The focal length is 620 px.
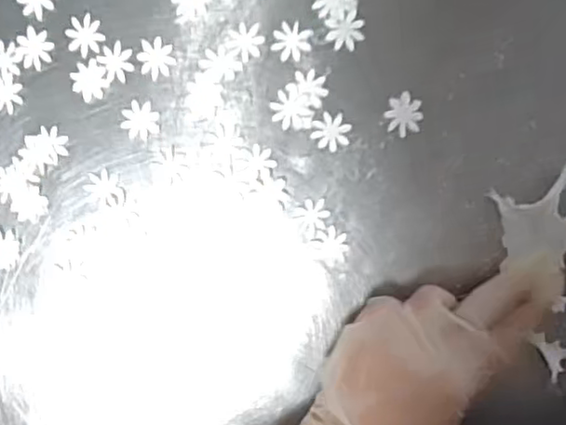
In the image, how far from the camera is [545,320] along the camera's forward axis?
1.176ft

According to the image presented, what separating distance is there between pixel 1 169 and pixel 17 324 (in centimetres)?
9.1

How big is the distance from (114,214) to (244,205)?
0.247 ft

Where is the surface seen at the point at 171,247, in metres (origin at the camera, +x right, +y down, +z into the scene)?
(-0.065, 0.021, 0.360)

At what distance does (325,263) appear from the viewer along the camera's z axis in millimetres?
357

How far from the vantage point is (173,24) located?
1.184 ft

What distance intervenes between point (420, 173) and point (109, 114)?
6.98 inches

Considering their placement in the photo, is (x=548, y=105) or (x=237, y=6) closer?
(x=237, y=6)

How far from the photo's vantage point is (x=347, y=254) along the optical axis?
14.16 inches

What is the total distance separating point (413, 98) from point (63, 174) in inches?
7.86

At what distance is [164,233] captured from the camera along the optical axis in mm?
360

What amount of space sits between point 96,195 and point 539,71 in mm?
461

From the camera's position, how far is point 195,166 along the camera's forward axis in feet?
1.181

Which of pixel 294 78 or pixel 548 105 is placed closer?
pixel 294 78

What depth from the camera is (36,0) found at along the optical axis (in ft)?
1.180

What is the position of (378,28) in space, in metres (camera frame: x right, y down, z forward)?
(0.050, -0.097, 0.362)

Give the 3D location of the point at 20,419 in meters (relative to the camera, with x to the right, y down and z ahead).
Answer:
(-0.162, 0.127, 0.359)

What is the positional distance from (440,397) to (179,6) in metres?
0.249

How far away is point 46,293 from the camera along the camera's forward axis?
35.8 cm

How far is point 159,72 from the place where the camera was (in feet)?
1.182

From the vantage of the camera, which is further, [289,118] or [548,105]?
[548,105]
